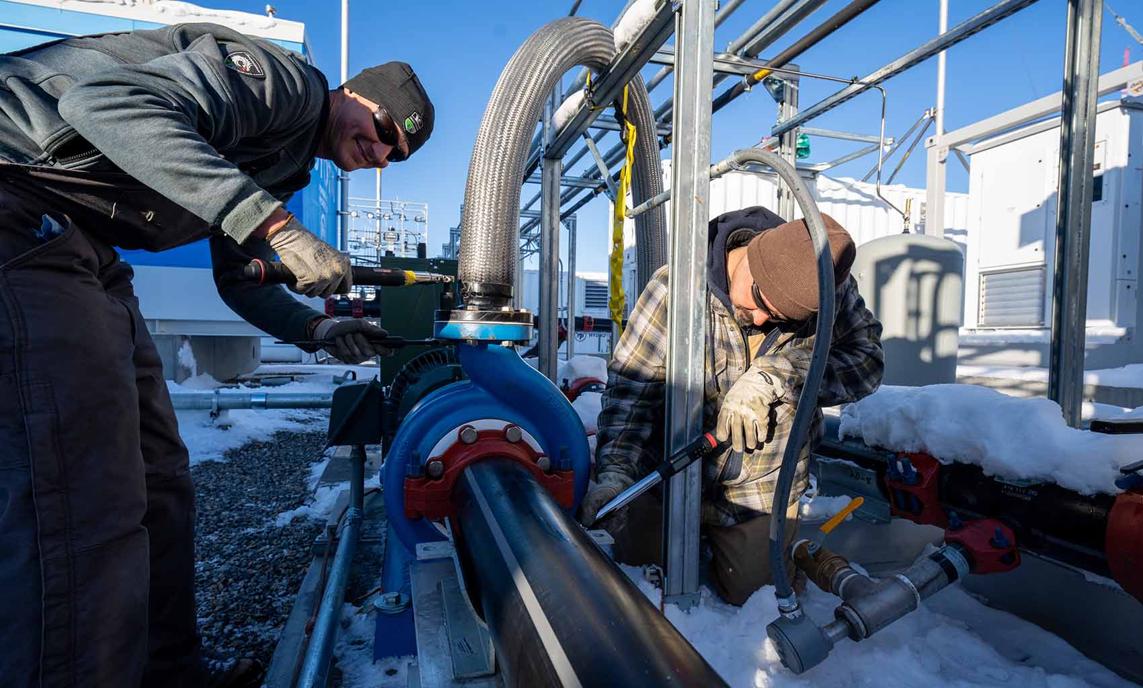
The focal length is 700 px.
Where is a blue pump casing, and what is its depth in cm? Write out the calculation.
Pixel: (476, 404)
Opposite edges: (384, 477), (558, 390)
Size in the image = sqrt((558 - 384)**2 + (477 - 390)**2) = 195 px
True size ~ 42.8 cm
Distance = focal length * true size / size in the image = 700 * 42.8 / 195 = 153.6 cm
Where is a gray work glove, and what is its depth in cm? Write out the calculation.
Pixel: (749, 409)
Opposite edges: (731, 446), (765, 371)
Size in the image = sqrt((765 - 731)**2 + (446 - 371)**2) = 82 px
True size ~ 17.4 cm
Distance = focal length * true size / size in the image = 700 * 17.4 / 82 = 148.5 cm
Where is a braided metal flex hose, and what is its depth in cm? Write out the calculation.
Pixel: (514, 152)
Opposite edges: (475, 303), (596, 22)
Size in the image = sqrt((596 - 475)**2 + (303 - 22)**2) = 306 px
True size ~ 73.5 cm
Distance = focal length * true size / size in the image = 700 * 73.5 / 306 = 168.1 cm
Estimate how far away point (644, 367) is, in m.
1.821
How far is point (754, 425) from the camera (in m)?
1.466
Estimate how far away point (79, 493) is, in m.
1.116
